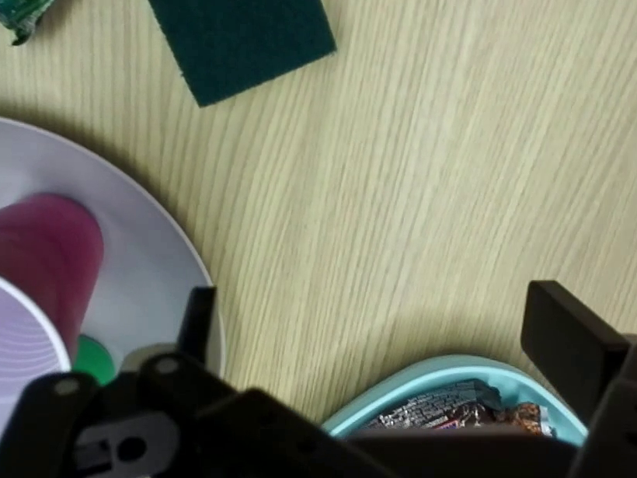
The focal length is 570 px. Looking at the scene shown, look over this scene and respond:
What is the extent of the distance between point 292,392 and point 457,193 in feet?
0.513

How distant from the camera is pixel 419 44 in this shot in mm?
279

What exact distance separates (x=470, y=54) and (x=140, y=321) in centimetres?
22.6

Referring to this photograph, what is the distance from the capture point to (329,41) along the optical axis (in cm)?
25.9

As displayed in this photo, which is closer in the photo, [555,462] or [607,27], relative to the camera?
[555,462]

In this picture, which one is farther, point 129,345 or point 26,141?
point 129,345

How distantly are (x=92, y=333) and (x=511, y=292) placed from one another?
0.244 metres

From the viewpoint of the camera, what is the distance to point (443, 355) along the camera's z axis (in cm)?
34.9

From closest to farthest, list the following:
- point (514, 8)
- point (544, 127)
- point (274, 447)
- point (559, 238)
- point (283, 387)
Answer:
point (274, 447), point (514, 8), point (544, 127), point (559, 238), point (283, 387)

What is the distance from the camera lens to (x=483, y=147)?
0.301 m

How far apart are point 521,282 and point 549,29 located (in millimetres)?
134

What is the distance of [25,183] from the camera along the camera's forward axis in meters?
0.288

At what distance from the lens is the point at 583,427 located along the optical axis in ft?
1.164

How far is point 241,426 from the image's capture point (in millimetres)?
90

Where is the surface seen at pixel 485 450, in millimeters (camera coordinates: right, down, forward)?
(27, 35, 97)

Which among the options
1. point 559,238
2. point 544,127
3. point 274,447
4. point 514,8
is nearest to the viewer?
point 274,447

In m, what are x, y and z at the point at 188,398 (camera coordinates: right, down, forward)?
(-0.024, 0.029, 0.103)

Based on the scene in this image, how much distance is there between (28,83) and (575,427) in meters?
0.366

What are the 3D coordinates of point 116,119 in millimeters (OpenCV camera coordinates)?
(-102, -61, 282)

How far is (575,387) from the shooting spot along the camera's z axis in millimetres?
142

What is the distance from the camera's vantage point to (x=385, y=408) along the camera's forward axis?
0.351 metres

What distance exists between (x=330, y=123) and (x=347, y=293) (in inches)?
3.87
